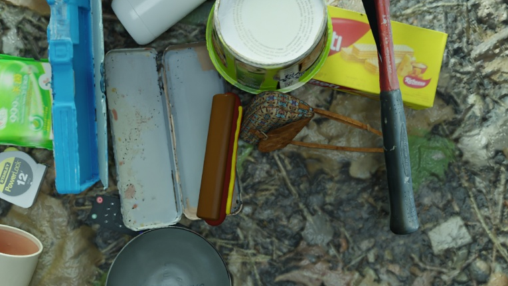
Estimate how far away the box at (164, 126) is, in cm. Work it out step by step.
Edges: (149, 47), (166, 227)
Real size across the view ≈ 21.7 cm
Apparent size = √((166 − 149)² + (227 − 47)²) = 181 px
Focal length ≈ 610 px
Distance from the camera = focal length × real size / apparent size = 610 × 21.7 / 181 = 73.1 cm
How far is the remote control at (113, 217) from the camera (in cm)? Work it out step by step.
Edges: (90, 213), (141, 231)
Real size across the view ≈ 6.8 cm
Apparent size = √((141 − 90)² + (231 − 213)²) = 54 px
Distance from the camera = focal length × real size / apparent size = 610 × 6.8 / 54 = 76.8 cm
